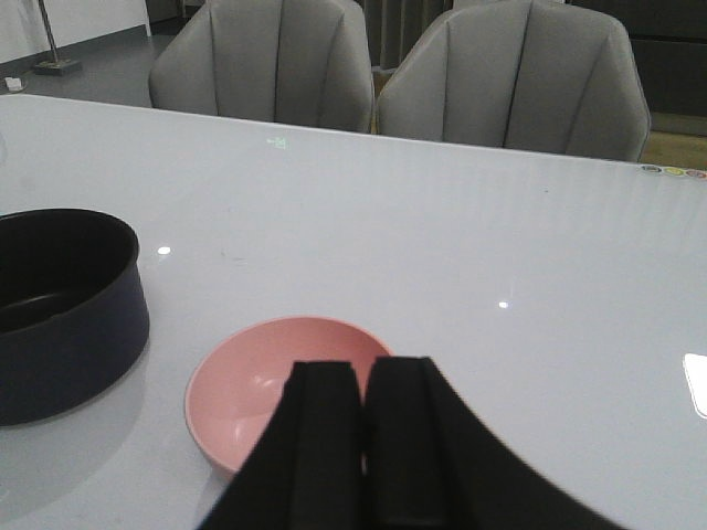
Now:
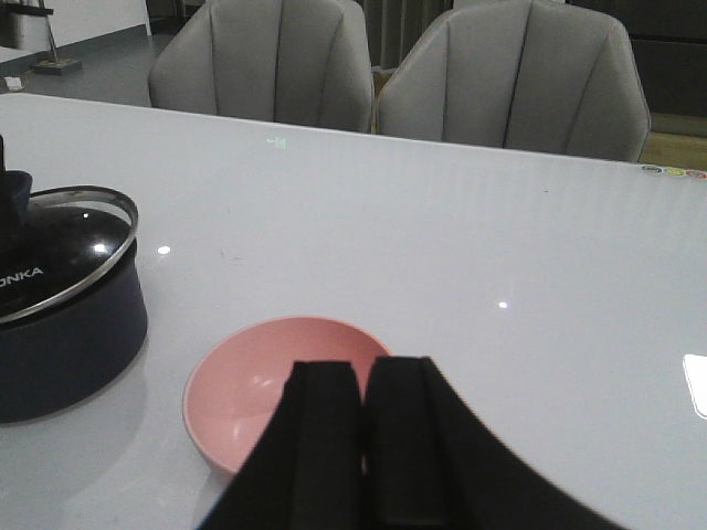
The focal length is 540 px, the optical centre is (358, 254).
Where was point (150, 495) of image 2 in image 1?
[152, 495]
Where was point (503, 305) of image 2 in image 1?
[503, 305]
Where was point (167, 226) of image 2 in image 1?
[168, 227]
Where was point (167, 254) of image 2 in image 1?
[168, 254]
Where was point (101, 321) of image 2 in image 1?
[102, 322]
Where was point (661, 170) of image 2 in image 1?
[660, 170]
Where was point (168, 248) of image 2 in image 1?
[169, 249]
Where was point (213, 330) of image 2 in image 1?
[214, 331]
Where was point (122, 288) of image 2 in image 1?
[123, 290]
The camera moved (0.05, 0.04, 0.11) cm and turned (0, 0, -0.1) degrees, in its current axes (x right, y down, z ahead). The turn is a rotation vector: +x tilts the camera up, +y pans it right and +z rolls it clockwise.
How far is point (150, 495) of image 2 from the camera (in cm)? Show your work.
Match in image 1: (152, 495)
Lens distortion: small
With the camera's turn undone = (152, 495) rotated by (0, 0, 0.1) degrees = (152, 495)
Shift in x = 152 - 150 = 2 px, too small to triangulate
Depth by eye: about 33.6 cm
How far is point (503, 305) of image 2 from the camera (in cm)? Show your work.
Match in image 1: (503, 305)
Lens distortion: small
With the camera's turn undone = (503, 305) rotated by (0, 0, 0.1) degrees = (503, 305)
Shift in x = 503 - 503 = 0 px, too small to triangulate
Depth by eye: about 49.5 cm
